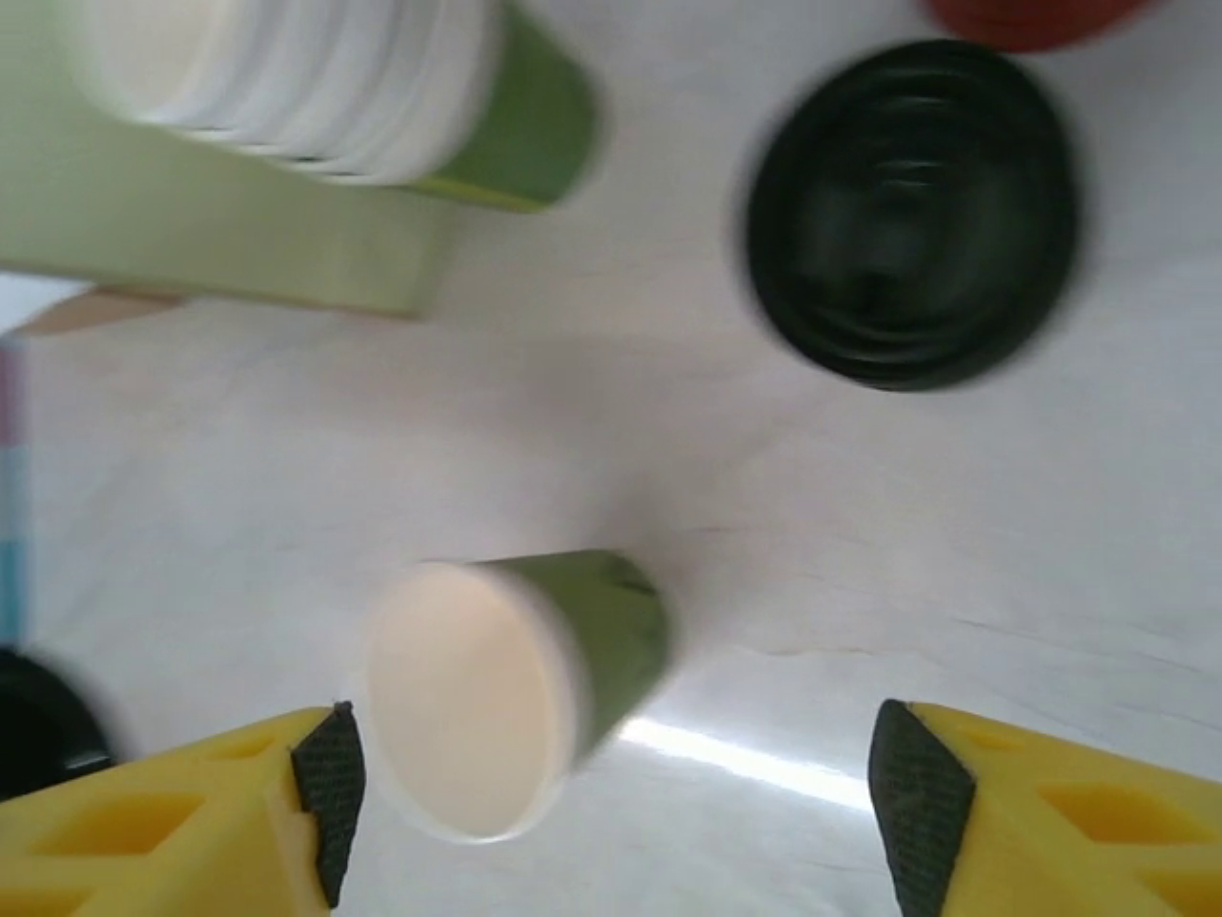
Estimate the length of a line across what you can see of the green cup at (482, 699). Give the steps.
Real size ~ 10.5 cm
Edges: (366, 709), (656, 686)
Size in pixels = sqrt((656 - 366)**2 + (709 - 686)**2) = 291 px
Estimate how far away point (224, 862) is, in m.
0.06
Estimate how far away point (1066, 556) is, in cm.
23.8
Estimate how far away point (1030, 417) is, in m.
0.24
